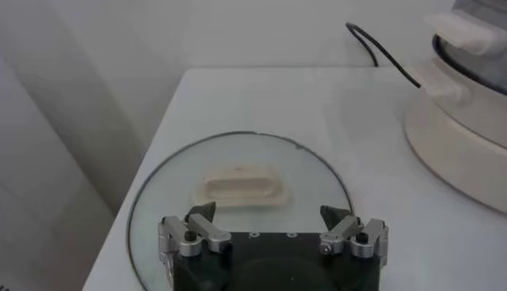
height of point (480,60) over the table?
about 162 millimetres
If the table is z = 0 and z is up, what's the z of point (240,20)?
about 102 millimetres
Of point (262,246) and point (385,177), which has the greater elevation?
point (262,246)
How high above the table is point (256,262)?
about 175 millimetres
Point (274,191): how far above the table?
about 38 millimetres
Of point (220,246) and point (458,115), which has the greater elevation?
point (220,246)
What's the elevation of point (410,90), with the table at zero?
about 0 millimetres
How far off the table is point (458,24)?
about 191 millimetres
